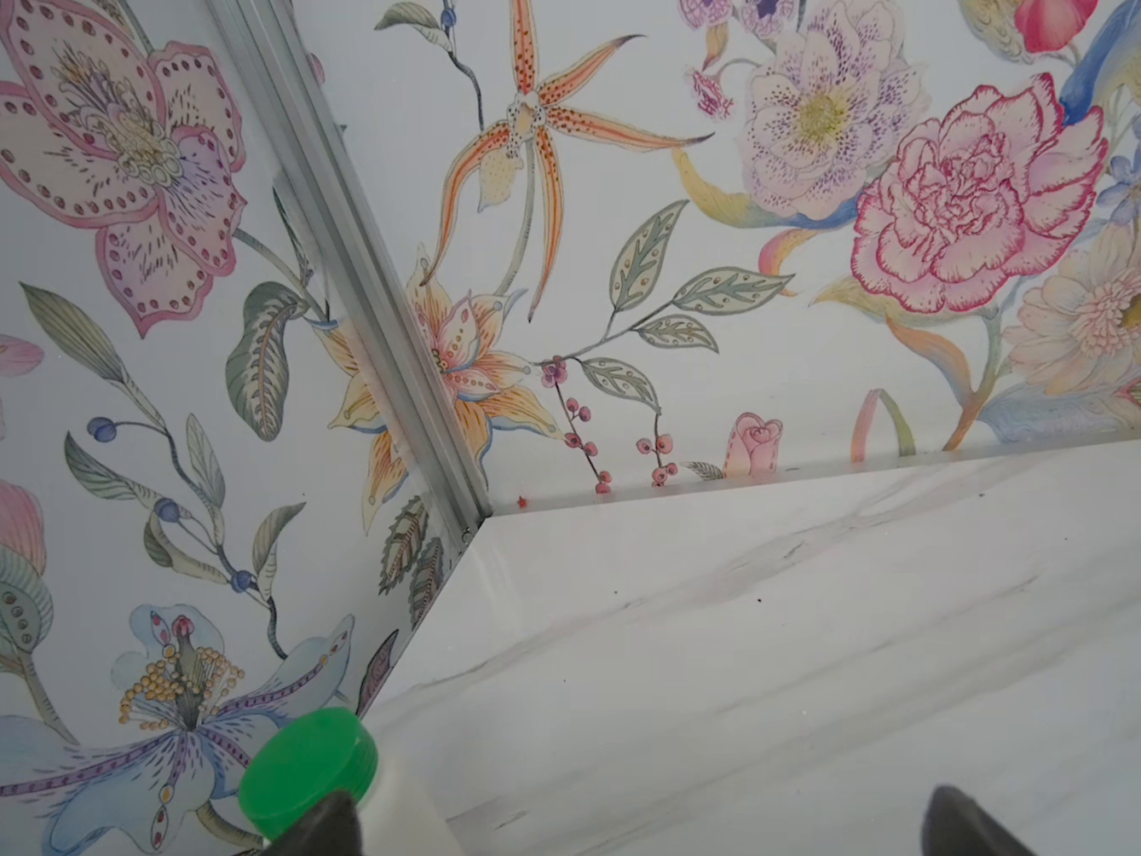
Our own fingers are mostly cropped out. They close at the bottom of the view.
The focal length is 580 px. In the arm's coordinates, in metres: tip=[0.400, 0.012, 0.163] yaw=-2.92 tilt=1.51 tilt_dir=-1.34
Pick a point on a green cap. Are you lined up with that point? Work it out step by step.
Green cap: at (319, 758)
Spot straight below the gripper: below the picture
Offset right in the picture ≈ -0.121 m
Offset up in the picture ≈ 0.070 m
Picture right, in the arm's axes = (cos(yaw), sin(yaw)) = (cos(-2.92), sin(-2.92)) = (-0.976, -0.220)
Picture up, in the arm's axes = (-sin(yaw), cos(yaw)) = (0.220, -0.976)
Move = offset right × picture right + offset up × picture up = -0.121 × (-0.976, -0.220) + 0.070 × (0.220, -0.976) = (0.133, -0.042) m
New position = tip + move = (0.400, 0.012) + (0.133, -0.042) = (0.533, -0.030) m
Length of the move = √(0.133² + (-0.042)²) = 0.139 m
Lined up (within 0.02 m)? 0.139 ≥ 0.02, so no
